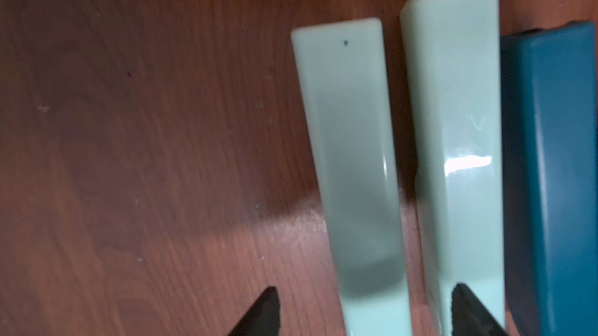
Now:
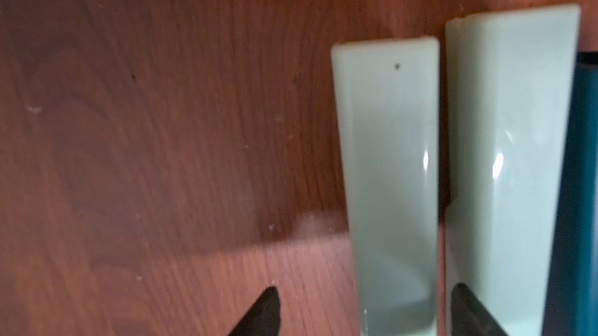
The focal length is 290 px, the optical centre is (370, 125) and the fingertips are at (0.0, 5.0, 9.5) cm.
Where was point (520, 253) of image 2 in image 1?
[474, 211]
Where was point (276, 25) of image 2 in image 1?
[251, 23]
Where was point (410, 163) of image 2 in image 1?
[366, 131]
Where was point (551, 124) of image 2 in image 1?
[486, 89]
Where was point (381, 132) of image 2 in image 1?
[338, 103]
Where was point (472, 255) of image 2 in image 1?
[433, 218]
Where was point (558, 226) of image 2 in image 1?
[505, 181]
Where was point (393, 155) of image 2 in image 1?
[351, 125]
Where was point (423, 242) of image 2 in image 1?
[385, 205]
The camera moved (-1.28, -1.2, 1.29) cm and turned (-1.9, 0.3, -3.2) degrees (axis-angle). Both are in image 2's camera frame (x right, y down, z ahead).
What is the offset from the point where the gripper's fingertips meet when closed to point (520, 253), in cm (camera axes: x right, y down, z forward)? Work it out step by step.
In image 1: (474, 211)
Lens distortion: small
Without the rotation = (474, 211) rotated by (1.9, -0.3, 3.2) degrees = (467, 206)
Parallax in x = 467 - 520 = -53 px
Pixels from centre = 467 - 370 = 97 px
Depth = (focal length * move right - pixels from centre * move ahead) / parallax = (290 * (-1.28) - 97 * 1.29) / (-53) = (-371.2 - 125.13) / (-53) = -496.33 / (-53) = 9.4 cm
Right of the camera ≈ 4.9 cm
Down from the camera ≈ 3.9 cm
Offset = (right, down, depth) - fingertips = (4.9, 3.9, 9.4) - (0.0, 5.0, 9.5) = (4.9, -1.1, -0.1) cm
Between the fingers? maybe
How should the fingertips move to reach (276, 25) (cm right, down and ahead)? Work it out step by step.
In image 1: (251, 23)
Lens distortion: small
Without the rotation = (251, 23) rotated by (1.9, -0.3, 3.2) degrees = (254, 5)
Parallax in x = 254 - 276 = -22 px
Pixels from centre = 254 - 370 = -116 px
Depth = (focal length * move right - pixels from centre * move ahead) / parallax = (290 * (-1.28) - (-116) * 1.29) / (-22) = (-371.2 - (-149.64)) / (-22) = -221.56 / (-22) = 10.1 cm
Right of the camera ≈ -3.2 cm
Down from the camera ≈ -3.2 cm
Offset = (right, down, depth) - fingertips = (-3.2, -3.2, 10.1) - (0.0, 5.0, 9.5) = (-3.2, -8.2, 0.6) cm
Between the fingers? no
